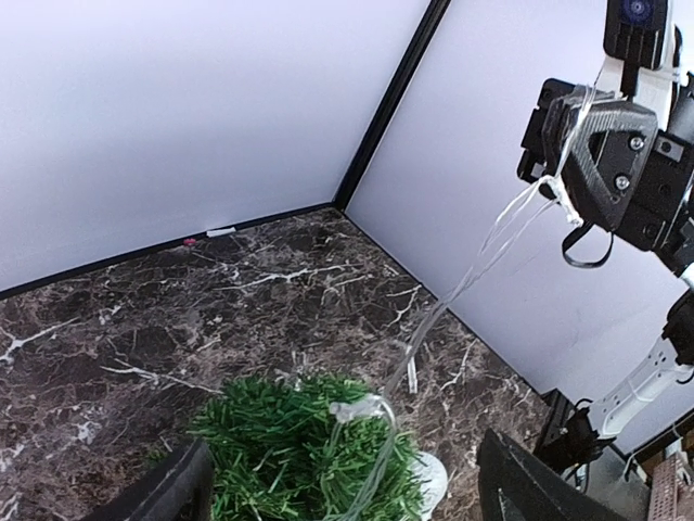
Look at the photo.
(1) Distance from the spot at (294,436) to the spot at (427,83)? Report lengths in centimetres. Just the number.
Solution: 79.9
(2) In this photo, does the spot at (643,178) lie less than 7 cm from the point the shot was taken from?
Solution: No
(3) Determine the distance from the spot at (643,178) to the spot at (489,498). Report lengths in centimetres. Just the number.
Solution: 17.0
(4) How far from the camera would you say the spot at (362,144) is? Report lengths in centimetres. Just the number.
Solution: 89.1
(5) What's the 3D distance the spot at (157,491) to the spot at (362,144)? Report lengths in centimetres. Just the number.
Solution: 90.0
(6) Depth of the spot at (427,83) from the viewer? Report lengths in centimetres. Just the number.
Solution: 76.5
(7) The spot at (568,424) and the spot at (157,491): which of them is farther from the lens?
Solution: spot at (568,424)
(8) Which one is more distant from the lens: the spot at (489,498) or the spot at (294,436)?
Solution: spot at (294,436)
